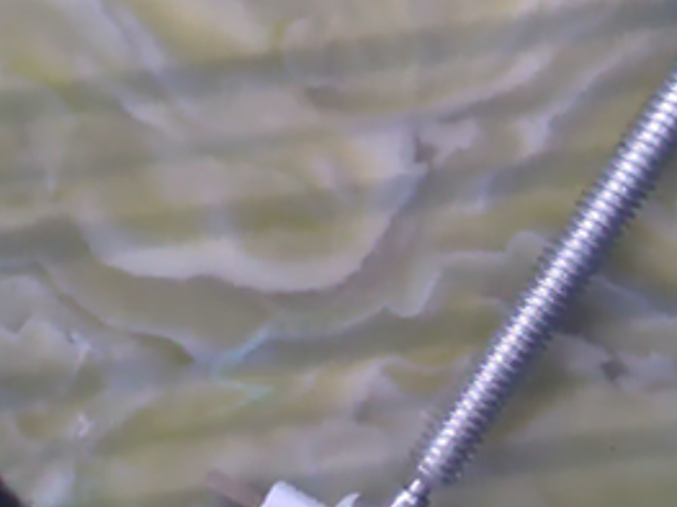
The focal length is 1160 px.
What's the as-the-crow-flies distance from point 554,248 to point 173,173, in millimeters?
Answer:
Straight line: 107 mm.
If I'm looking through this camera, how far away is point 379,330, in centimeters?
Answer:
32.1 cm or so.
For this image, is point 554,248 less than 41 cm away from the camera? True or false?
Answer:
True.
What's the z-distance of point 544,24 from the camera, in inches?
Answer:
Around 12.5 in.
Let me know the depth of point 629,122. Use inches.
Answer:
Depth: 12.4 in.
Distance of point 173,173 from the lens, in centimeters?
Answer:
It's about 32.5 cm away.
